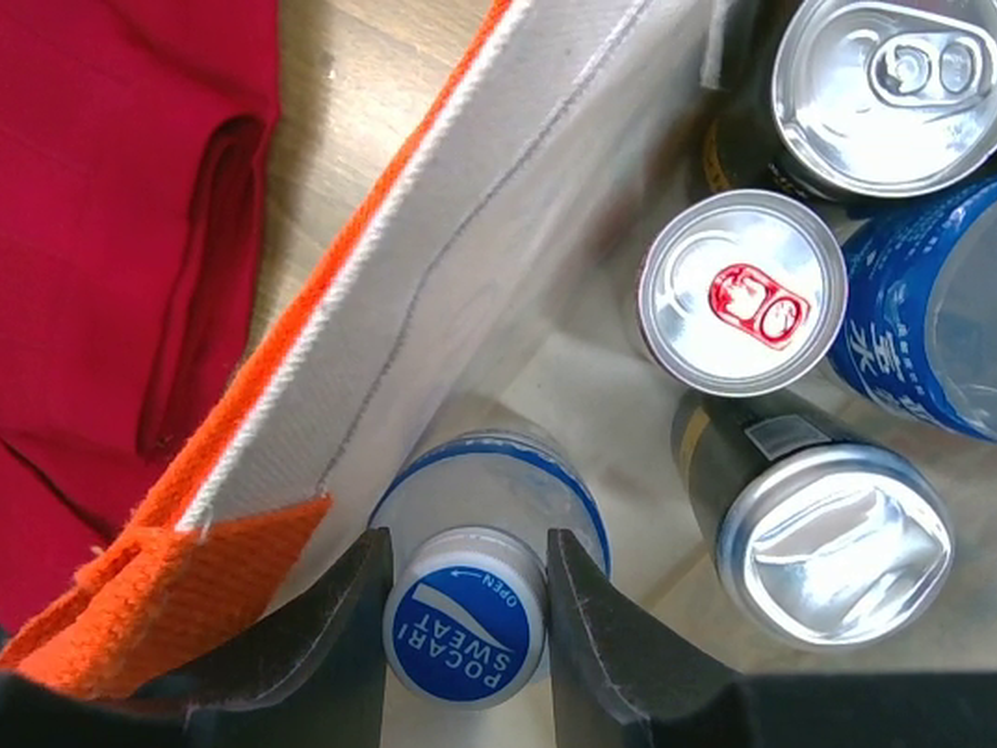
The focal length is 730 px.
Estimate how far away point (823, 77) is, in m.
0.161
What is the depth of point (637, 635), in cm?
8.9
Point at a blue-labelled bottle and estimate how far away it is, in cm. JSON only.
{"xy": [966, 320], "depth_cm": 14.8}
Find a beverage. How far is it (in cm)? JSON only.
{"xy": [830, 537], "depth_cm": 17.6}
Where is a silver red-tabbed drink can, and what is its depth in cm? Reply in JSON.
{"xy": [743, 286], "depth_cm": 18.4}
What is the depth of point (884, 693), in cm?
3.3
